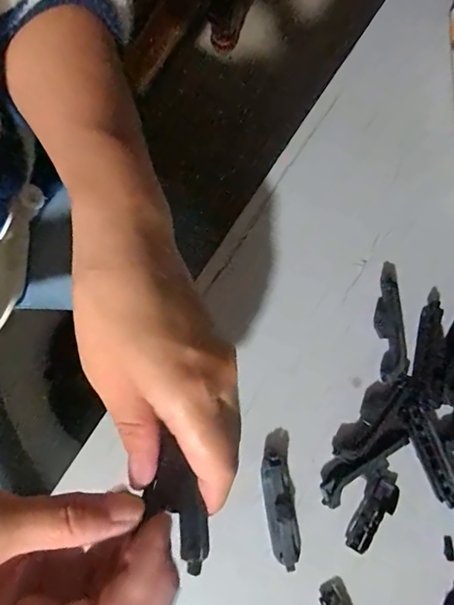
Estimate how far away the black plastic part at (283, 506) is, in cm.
29.4
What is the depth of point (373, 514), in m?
0.299
